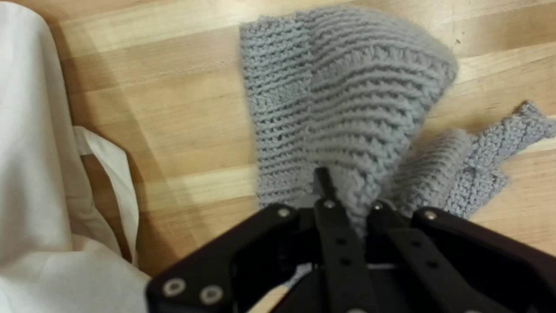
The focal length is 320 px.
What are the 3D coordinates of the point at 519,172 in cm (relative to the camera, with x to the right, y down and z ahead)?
(19.6, 1.3, 25.9)

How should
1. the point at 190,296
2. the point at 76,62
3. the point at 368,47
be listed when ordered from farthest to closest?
the point at 76,62 > the point at 368,47 > the point at 190,296

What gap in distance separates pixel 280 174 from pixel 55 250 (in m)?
0.163

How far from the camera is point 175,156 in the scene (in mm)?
263

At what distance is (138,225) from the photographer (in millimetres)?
279

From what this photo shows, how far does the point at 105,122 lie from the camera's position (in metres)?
0.257

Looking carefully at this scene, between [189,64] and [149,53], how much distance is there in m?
0.031

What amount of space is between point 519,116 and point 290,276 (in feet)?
0.711

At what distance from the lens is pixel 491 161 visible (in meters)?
0.231

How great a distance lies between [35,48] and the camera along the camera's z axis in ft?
0.734

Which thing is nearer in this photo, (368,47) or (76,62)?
(368,47)

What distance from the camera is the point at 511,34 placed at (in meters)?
0.230

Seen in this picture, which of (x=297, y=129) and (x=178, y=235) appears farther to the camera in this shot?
(x=178, y=235)

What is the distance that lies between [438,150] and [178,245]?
0.732 ft

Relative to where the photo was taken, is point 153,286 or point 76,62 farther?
point 76,62

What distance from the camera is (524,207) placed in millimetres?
266

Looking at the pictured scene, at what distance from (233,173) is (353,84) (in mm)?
140

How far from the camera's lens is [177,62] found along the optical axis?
0.243 metres

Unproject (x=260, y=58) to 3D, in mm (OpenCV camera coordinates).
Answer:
(-12, -69, 222)

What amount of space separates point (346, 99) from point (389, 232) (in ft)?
0.255

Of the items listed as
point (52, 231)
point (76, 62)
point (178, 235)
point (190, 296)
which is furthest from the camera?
point (178, 235)

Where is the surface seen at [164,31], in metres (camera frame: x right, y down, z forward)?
(-0.085, -0.093, 0.237)

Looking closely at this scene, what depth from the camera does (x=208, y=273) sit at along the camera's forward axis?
0.287 ft
